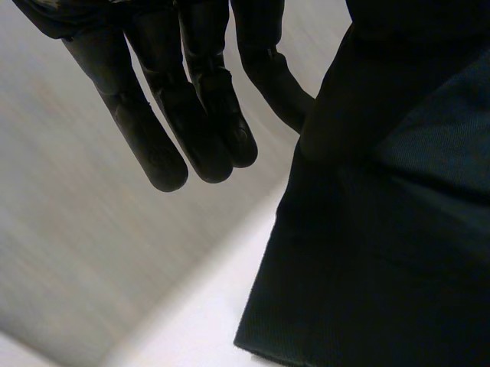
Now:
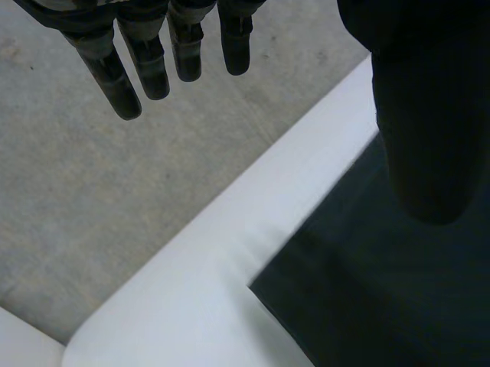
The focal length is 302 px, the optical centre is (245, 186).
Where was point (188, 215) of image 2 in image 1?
[212, 244]
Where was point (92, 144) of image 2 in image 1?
[118, 177]
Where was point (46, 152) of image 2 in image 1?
[73, 187]
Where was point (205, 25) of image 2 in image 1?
[229, 60]
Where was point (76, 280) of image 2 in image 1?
[102, 313]
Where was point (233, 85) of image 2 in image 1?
[255, 113]
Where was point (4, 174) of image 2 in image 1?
[32, 210]
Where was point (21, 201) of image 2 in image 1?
[49, 236]
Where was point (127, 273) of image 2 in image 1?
[152, 304]
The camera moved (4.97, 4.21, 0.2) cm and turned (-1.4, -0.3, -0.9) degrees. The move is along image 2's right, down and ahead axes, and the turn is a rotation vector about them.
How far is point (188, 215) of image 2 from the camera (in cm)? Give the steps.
In image 1: (212, 244)
Lens distortion: small
Corrected for the turn = (212, 244) rotated by (1.4, 0.3, 0.9) degrees = (213, 236)
Shift in x = 213 - 188 = 25 px
Pixels from centre = 213 - 245 = -32 px
Depth = (focal length * move right - pixels from centre * move ahead) / shift = (302 * 4.97 - (-32) * 0.2) / 25 = (1500.94 - (-6.4)) / 25 = 1507.34 / 25 = 60.3 cm
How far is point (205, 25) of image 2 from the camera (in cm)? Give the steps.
In image 1: (229, 60)
Lens distortion: small
Corrected for the turn = (229, 60) rotated by (1.4, 0.3, 0.9) degrees = (232, 51)
Shift in x = 232 - 205 = 27 px
Pixels from centre = 232 - 245 = -13 px
Depth = (focal length * move right - pixels from centre * move ahead) / shift = (302 * 4.97 - (-13) * 0.2) / 27 = (1500.94 - (-2.6)) / 27 = 1503.54 / 27 = 55.7 cm
